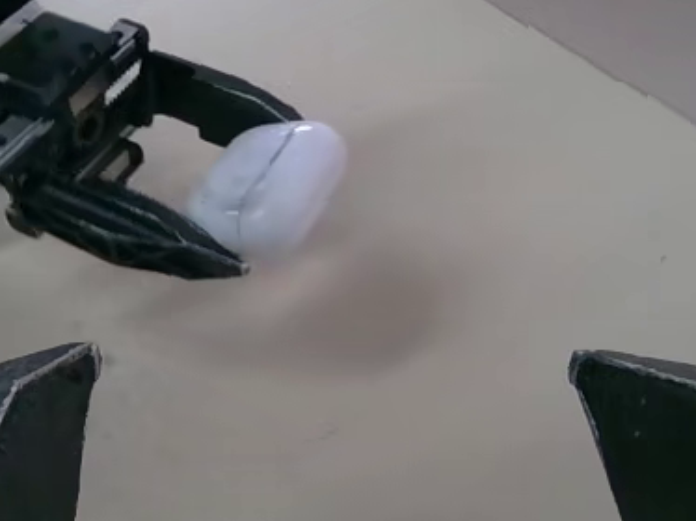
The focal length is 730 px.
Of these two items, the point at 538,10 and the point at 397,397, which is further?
the point at 538,10

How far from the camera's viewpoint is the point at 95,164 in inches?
9.86

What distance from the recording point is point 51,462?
79 millimetres

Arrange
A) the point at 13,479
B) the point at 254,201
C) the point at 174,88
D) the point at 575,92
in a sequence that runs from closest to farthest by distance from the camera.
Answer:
the point at 13,479, the point at 254,201, the point at 174,88, the point at 575,92

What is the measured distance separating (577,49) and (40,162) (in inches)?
10.48

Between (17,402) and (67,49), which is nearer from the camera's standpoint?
(17,402)

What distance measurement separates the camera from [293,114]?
249mm

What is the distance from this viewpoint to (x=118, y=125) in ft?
0.858

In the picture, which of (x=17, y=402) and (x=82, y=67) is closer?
(x=17, y=402)

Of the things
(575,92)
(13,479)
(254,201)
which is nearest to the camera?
(13,479)

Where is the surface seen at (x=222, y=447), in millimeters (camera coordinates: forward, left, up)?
(236, 42, -62)

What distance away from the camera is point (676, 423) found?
8.2 centimetres

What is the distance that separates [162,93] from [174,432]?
124 mm

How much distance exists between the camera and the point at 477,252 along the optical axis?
0.937 ft

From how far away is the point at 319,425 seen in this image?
0.239 meters

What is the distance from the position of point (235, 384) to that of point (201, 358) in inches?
0.70

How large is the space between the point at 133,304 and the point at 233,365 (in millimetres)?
53

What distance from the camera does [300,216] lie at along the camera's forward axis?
215mm

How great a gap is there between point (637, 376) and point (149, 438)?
18.8cm

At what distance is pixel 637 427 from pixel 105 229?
17.5 centimetres

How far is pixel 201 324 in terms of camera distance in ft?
0.889

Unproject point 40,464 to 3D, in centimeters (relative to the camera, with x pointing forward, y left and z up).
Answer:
(7.6, 3.3, -2.2)

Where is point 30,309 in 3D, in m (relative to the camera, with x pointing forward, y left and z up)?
(0.282, 0.127, -0.020)
